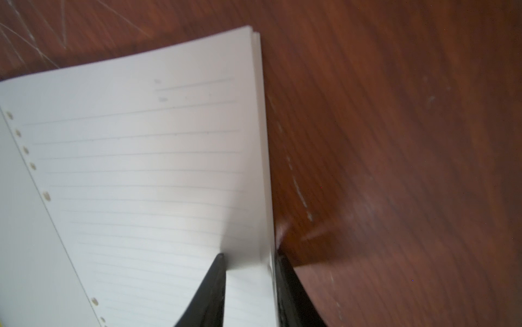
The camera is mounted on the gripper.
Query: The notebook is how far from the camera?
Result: The notebook appears at a camera distance of 3.4in.
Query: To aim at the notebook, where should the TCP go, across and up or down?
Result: To aim the arm at the notebook, jog it 2.2in left and 2.4in up.
